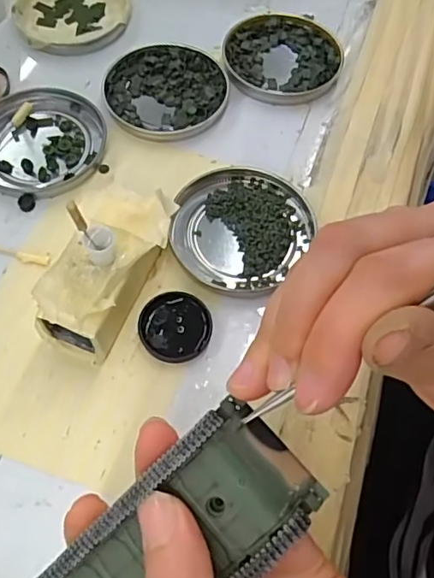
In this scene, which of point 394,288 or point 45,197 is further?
point 45,197

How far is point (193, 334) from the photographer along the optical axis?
0.276 metres

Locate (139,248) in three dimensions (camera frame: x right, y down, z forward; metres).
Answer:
(-0.037, -0.020, 0.261)

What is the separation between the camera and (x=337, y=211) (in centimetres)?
30.9

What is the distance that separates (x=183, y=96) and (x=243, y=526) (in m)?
0.266

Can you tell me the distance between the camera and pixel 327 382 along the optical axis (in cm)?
15.3

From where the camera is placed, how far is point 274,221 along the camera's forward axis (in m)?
0.303

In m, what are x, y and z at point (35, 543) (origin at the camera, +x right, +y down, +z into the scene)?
(-0.076, 0.106, 0.233)

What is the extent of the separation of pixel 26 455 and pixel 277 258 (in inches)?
6.15

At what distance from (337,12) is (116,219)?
0.840ft

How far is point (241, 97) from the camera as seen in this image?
35.2 cm

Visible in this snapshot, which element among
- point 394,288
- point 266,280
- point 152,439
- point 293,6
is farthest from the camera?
point 293,6

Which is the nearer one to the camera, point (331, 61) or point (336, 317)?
point (336, 317)

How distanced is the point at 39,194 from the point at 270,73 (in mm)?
174

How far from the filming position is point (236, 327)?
0.281 m

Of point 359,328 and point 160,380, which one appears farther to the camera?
point 160,380

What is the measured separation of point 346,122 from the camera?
343 mm

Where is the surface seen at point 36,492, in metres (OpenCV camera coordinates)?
(-0.079, 0.088, 0.242)

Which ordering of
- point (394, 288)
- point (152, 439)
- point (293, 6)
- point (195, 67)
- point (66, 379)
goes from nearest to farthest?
point (394, 288) → point (152, 439) → point (66, 379) → point (195, 67) → point (293, 6)

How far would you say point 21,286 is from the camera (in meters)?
0.285

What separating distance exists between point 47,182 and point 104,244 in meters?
0.089

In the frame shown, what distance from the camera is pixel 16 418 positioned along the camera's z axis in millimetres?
256

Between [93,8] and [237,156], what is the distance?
17.1 centimetres
